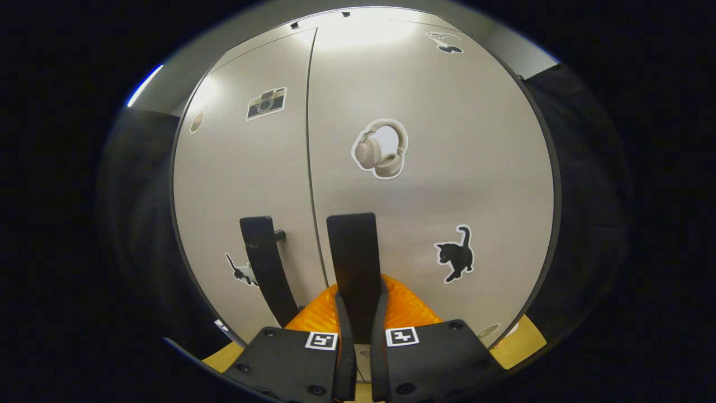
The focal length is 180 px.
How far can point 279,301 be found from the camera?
11.1cm

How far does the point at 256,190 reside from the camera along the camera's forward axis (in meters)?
0.16

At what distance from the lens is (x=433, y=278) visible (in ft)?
0.49

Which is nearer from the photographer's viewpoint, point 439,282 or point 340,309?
point 340,309

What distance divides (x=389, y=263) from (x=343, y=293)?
5.5 centimetres

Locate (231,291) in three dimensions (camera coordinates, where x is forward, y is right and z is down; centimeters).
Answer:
(17.6, -18.0, 13.7)

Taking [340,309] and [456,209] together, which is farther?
[456,209]

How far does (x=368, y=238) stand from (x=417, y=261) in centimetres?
7.1

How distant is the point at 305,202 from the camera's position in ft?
0.50

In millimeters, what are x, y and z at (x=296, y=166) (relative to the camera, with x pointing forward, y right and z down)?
(151, -56, -40)

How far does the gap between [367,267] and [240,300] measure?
8.22 inches

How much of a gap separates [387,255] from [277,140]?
0.528ft

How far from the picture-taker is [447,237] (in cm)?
14.7

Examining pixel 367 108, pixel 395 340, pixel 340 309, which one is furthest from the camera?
pixel 367 108

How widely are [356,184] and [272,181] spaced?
0.08 meters

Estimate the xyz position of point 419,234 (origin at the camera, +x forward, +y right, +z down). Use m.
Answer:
(0.151, 0.054, 0.029)

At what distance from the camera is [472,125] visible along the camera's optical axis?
0.14 meters

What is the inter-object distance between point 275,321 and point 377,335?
0.19 metres

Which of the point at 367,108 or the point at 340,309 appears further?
the point at 367,108

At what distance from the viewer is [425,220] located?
15.2 cm

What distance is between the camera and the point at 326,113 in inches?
5.71

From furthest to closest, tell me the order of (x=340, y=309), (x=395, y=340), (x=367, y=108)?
(x=367, y=108), (x=340, y=309), (x=395, y=340)

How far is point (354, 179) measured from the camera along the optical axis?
0.478 feet
